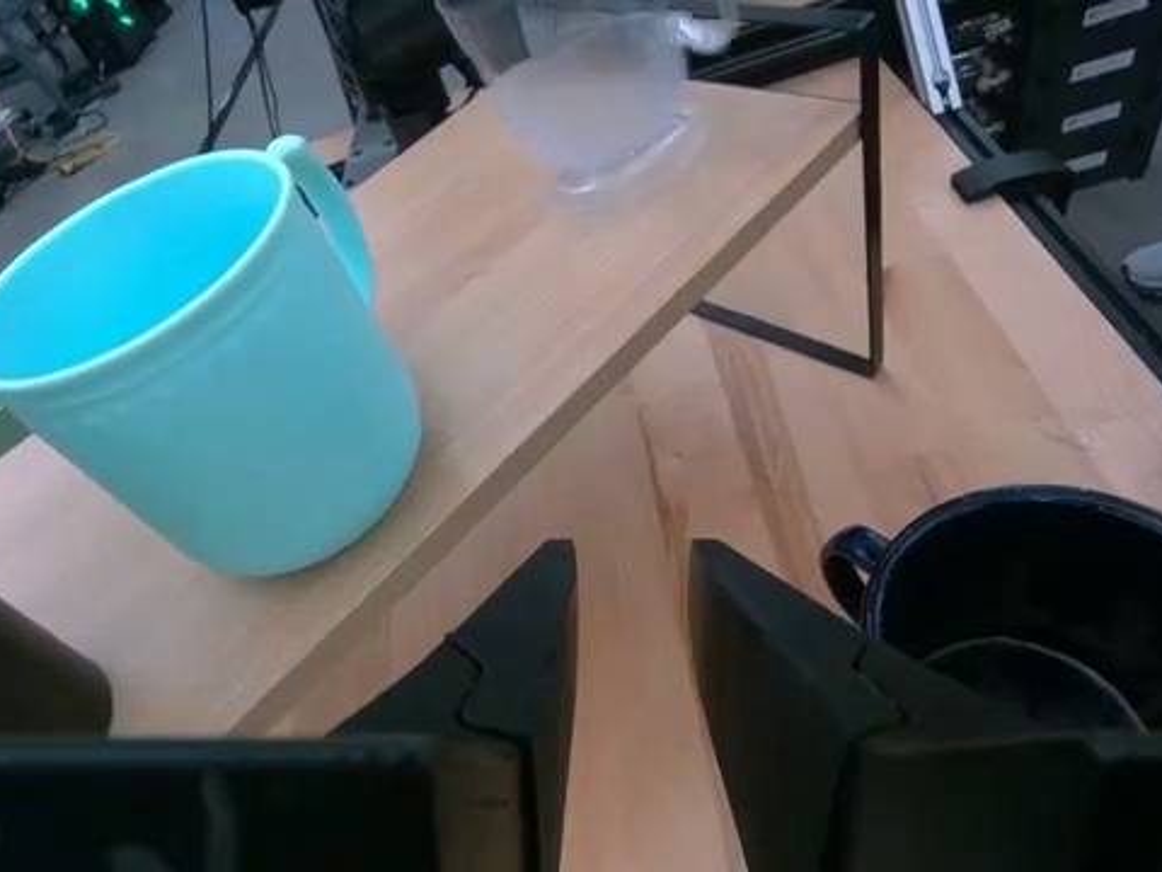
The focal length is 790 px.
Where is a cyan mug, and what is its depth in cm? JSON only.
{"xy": [173, 337], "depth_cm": 15.6}
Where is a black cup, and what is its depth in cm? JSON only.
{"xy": [1054, 568], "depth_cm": 25.5}
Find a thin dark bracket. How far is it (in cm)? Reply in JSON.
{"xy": [860, 35], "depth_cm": 27.1}
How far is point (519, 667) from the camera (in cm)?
6.9
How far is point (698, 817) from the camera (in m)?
0.289
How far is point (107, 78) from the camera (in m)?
4.618
